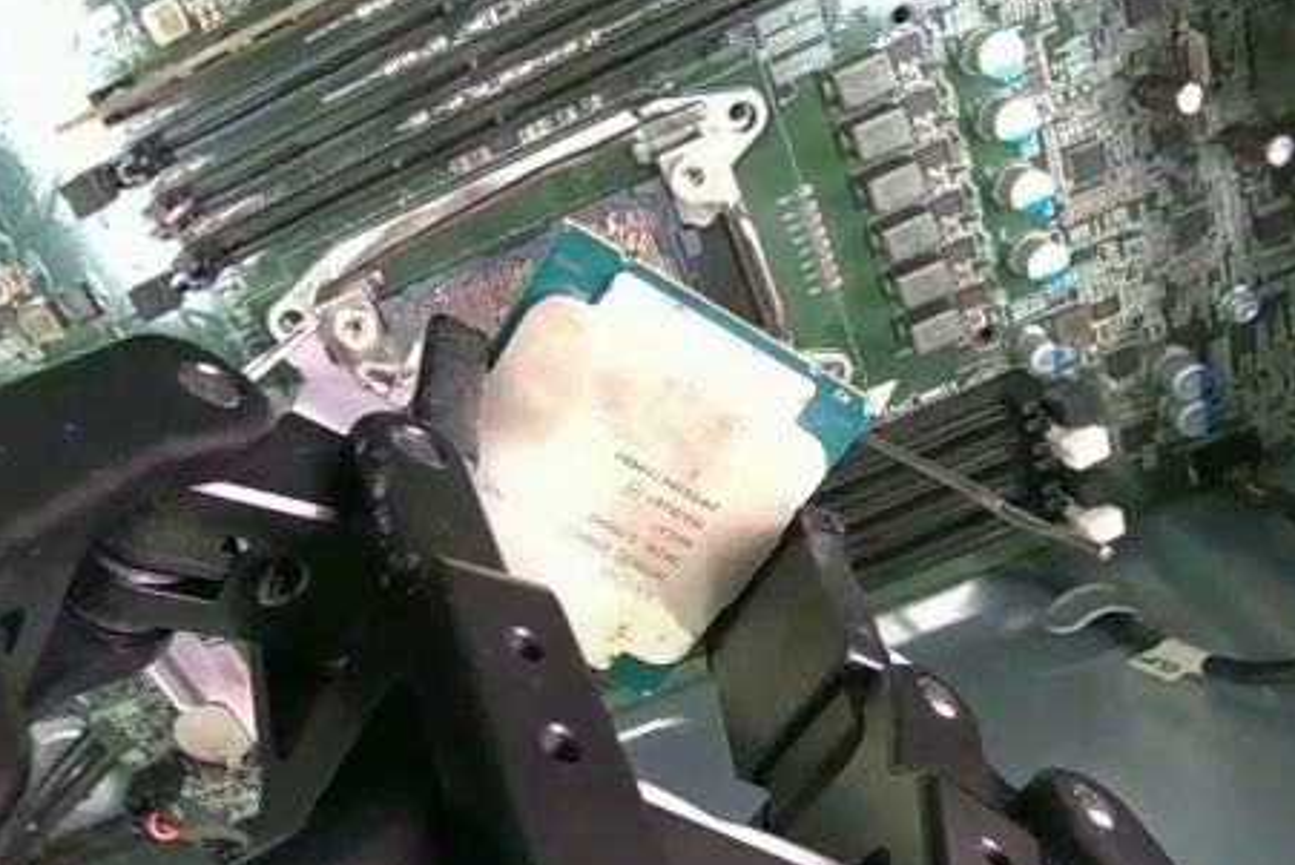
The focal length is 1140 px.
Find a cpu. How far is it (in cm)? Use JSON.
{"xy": [684, 455], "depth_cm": 13.9}
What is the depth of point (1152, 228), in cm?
22.4
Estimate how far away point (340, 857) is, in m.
0.07
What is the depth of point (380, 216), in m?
0.21
